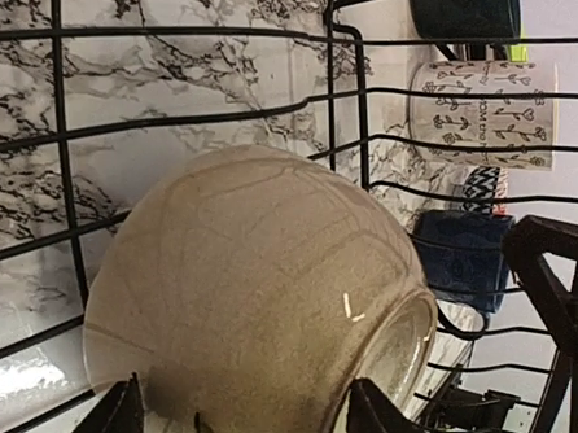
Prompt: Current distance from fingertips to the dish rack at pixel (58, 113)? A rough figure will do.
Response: ~10 centimeters

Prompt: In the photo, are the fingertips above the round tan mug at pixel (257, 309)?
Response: no

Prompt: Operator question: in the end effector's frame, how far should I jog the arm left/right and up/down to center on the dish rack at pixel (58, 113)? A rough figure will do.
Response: left by 6 centimeters and up by 5 centimeters

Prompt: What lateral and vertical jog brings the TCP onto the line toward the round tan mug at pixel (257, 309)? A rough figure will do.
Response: right by 0 centimeters and up by 2 centimeters

